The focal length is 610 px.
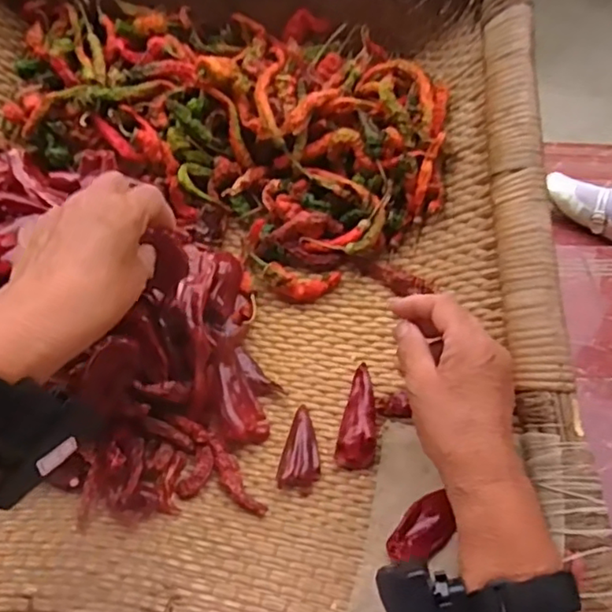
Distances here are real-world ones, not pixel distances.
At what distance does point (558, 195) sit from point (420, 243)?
98.4 centimetres

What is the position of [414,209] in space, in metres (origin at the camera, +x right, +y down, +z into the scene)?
(0.096, -0.085, 0.539)

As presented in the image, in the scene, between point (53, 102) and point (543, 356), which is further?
point (53, 102)

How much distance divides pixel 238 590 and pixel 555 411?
240mm

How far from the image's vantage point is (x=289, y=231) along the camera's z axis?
0.531 meters

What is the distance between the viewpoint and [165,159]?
535 mm

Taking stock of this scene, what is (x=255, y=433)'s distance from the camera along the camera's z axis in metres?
0.450

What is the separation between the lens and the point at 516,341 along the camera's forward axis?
0.441 metres

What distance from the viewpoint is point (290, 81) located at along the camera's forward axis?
55.9cm

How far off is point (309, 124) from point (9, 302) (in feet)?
1.097

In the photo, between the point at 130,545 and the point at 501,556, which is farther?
the point at 130,545

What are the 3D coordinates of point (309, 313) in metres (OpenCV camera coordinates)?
(0.003, 0.006, 0.524)

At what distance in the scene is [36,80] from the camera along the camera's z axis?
0.572 metres

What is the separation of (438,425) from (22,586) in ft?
0.895

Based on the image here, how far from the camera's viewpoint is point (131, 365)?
419mm

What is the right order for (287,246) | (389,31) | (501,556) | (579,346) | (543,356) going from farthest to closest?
(579,346), (389,31), (287,246), (543,356), (501,556)

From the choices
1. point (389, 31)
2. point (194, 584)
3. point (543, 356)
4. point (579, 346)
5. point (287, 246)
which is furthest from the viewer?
point (579, 346)

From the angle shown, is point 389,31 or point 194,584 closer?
point 194,584

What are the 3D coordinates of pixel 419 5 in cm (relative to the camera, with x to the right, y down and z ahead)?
(11.2, -29.6, 60.1)

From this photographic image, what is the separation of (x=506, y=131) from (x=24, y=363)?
0.403 m

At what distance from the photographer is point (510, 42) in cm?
52.3

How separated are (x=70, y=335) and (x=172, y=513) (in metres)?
0.166

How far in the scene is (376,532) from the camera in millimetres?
413
